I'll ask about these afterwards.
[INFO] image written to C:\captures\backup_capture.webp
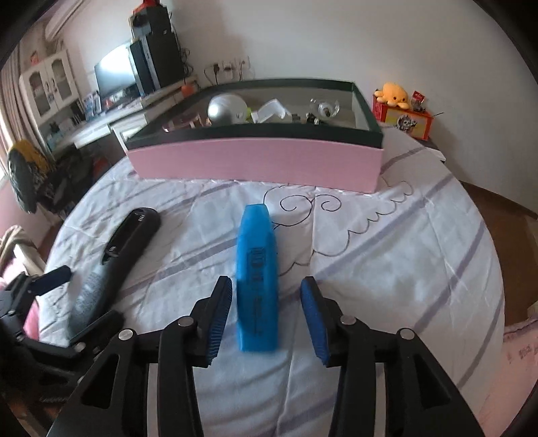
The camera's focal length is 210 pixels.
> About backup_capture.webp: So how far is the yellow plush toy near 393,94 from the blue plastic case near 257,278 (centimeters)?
112.5
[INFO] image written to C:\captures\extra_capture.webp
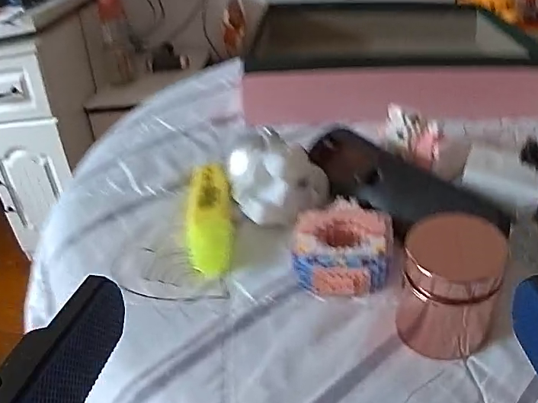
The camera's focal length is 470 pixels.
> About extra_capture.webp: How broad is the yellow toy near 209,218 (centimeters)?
3.1
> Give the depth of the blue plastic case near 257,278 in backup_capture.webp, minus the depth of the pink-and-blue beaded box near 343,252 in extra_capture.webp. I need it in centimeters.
-10.7
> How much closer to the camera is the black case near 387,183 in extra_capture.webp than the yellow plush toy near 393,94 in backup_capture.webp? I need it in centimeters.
43.8
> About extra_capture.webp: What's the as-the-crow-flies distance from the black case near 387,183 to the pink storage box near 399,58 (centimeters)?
13.5
